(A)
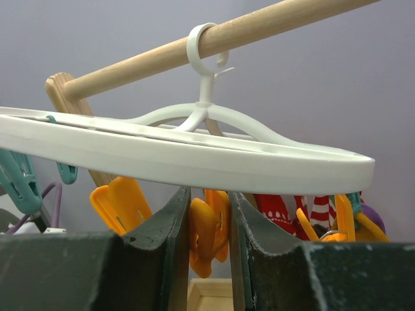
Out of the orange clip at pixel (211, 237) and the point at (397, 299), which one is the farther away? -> The farther one is the orange clip at pixel (211, 237).
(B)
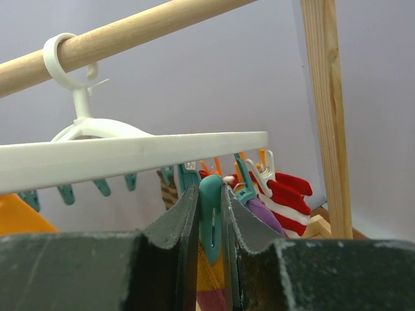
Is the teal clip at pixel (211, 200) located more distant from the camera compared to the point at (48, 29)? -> No
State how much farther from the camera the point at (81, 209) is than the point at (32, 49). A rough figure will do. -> That's about 10 centimeters.
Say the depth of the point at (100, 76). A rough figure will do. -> The point at (100, 76) sits about 49 centimeters away.
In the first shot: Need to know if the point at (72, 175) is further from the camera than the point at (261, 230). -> Yes
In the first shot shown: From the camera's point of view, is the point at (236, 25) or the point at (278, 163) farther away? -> That's the point at (236, 25).
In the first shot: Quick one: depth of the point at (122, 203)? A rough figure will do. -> I'd estimate 13 centimeters.
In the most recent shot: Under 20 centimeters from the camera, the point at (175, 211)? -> Yes
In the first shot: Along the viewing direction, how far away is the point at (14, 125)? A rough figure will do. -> 11 centimeters or so.
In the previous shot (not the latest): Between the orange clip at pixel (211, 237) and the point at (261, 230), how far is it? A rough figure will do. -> Somewhere around 4 centimeters.
